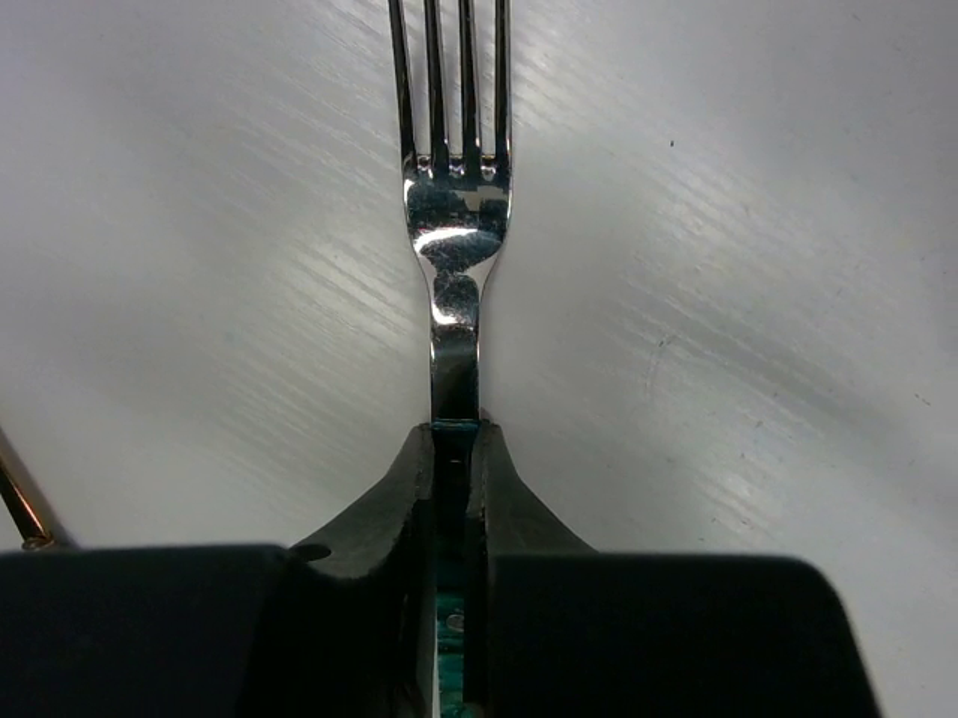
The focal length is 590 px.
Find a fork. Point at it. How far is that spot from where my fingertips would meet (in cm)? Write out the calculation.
Where the fingertips would meet: pixel (461, 439), depth: about 14.9 cm
Fork: pixel (457, 195), depth: about 12.8 cm
Forward = object depth - fingertip depth = 12.8 - 14.9 = -2.1 cm
Right of the fingertips: about 0.0 cm
Down from the fingertips: about -5.6 cm
Total distance = sqrt(forward^2 + right^2 + down^2) = sqrt((-2.1)^2 + 0.0^2 + (-5.6)^2) = 6.0 cm
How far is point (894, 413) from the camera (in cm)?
13.9
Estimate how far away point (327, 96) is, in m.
0.126
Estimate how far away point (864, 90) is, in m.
0.118
